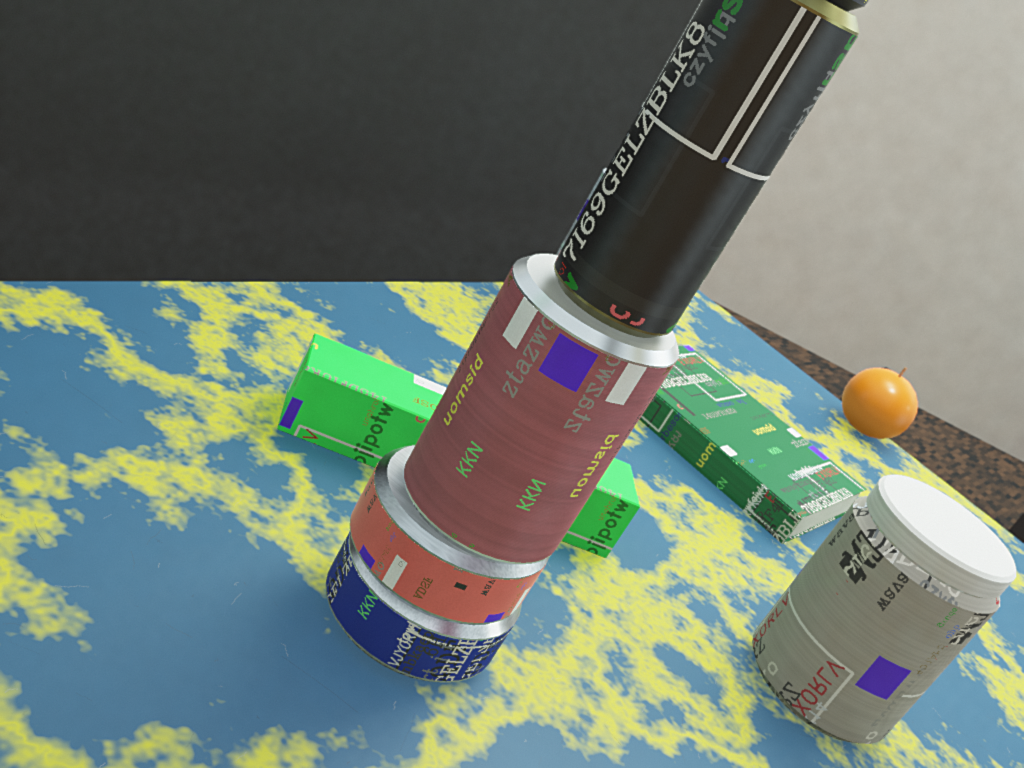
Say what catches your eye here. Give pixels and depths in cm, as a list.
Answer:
- can (531, 420): 43.0 cm
- jar (881, 609): 57.1 cm

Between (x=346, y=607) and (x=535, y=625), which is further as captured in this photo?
(x=535, y=625)

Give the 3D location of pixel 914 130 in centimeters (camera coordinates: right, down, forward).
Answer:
(137.9, -86.9, 391.2)

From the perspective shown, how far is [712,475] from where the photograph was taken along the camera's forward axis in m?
0.803

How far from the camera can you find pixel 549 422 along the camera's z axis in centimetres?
42.9

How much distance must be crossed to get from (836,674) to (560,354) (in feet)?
0.912

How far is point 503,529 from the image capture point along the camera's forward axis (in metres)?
0.451

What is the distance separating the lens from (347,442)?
606 millimetres

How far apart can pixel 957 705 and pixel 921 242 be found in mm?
3645

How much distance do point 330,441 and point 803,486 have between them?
14.57 inches

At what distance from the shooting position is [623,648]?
0.585m

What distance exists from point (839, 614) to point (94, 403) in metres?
0.385

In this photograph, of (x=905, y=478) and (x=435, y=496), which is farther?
(x=905, y=478)

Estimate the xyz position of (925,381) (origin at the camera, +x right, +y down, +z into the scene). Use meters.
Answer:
(1.560, -0.009, 4.305)

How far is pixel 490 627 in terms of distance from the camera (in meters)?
0.490

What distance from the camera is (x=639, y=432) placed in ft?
2.681

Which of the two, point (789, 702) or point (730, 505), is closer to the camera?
point (789, 702)

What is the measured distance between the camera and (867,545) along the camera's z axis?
577mm
